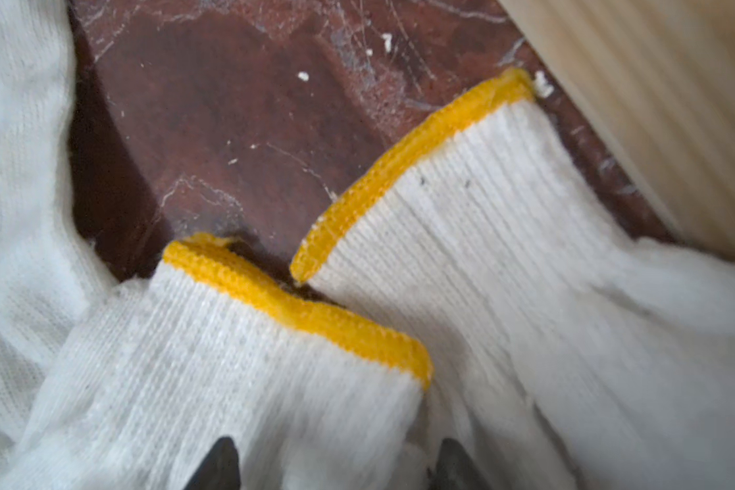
How far in front of the tool tip does the yellow cuff located at 502,90 sit along the gripper's axis, ignoring sideways offset? A rough figure will do. -> Approximately 5 cm.
which direction should the robot hand go, and how much, to face the yellow cuff located at 502,90 straight on
A rough figure will do. -> Right by 4 cm, up by 6 cm.
